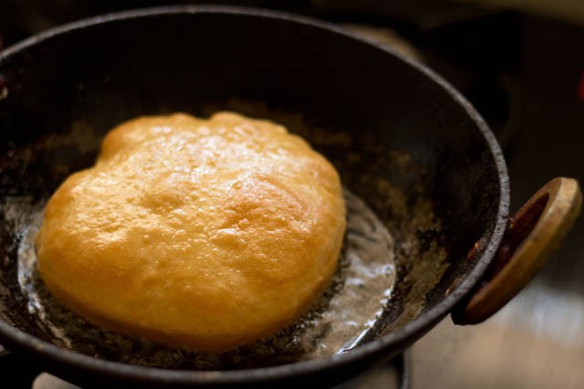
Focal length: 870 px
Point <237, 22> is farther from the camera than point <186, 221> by 87mm.
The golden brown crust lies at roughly 374mm from the camera.
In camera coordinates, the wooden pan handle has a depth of 316mm.
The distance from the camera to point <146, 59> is 466mm.
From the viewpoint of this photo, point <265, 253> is 370mm away.
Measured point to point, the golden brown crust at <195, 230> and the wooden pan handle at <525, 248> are 139mm apart.
